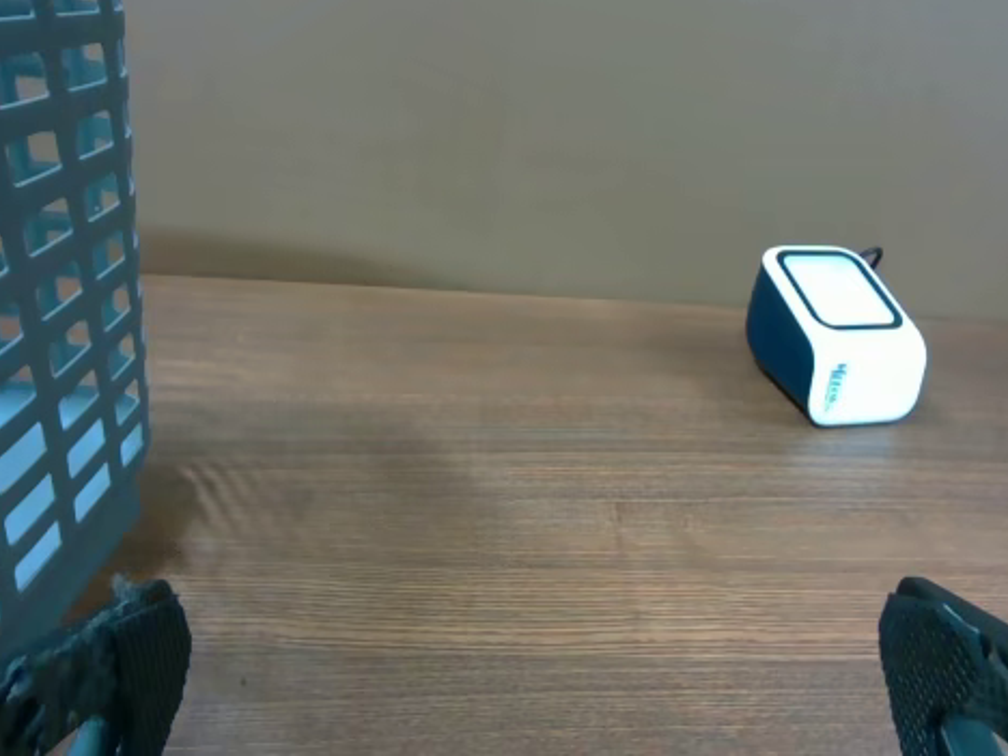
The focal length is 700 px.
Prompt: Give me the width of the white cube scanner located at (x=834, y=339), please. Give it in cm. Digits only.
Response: 11.8

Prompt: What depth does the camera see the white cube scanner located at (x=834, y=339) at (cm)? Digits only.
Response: 46.1

